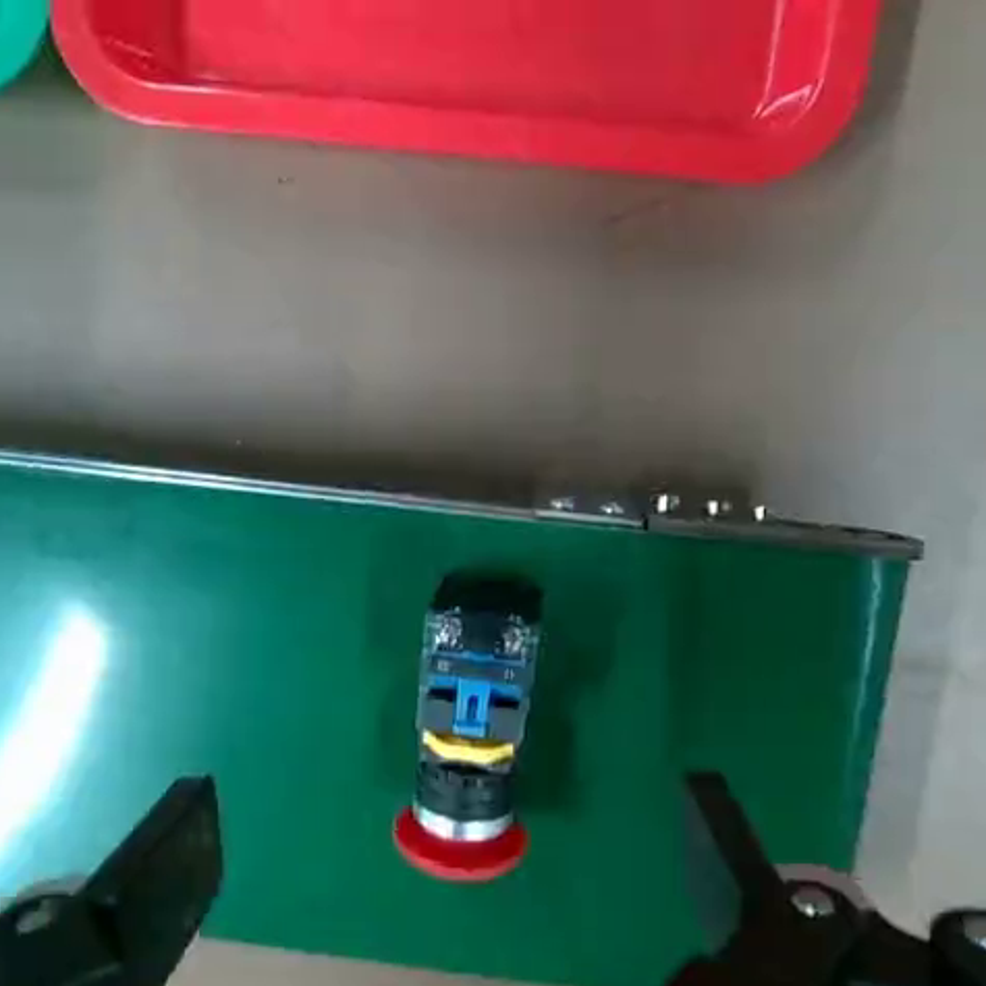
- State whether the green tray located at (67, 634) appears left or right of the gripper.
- Left
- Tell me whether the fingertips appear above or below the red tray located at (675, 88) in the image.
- Below
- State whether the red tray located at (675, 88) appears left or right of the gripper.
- Right
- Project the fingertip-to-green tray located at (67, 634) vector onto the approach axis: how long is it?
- About 9.5cm
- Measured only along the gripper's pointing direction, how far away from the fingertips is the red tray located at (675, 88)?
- About 14.3cm
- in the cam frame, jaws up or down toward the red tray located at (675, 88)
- Up
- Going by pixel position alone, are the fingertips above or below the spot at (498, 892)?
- Above
